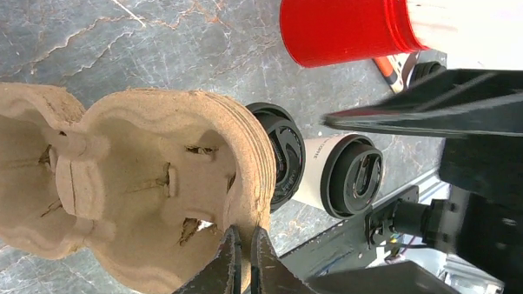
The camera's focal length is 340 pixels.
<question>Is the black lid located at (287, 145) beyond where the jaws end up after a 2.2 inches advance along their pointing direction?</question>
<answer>yes</answer>
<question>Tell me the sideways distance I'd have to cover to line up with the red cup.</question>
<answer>right 3.5 inches</answer>
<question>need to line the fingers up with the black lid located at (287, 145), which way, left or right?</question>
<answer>right</answer>
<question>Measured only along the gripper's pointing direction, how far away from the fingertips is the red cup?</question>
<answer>around 11.1 inches</answer>
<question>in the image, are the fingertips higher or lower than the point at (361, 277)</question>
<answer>higher</answer>
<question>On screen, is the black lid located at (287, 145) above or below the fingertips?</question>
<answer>above</answer>
